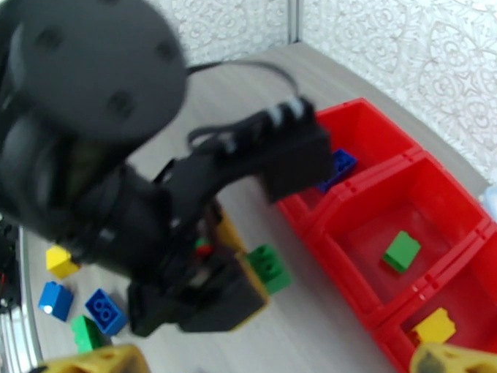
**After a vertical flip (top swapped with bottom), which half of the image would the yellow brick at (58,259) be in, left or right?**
Left

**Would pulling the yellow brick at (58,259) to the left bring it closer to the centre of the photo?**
No

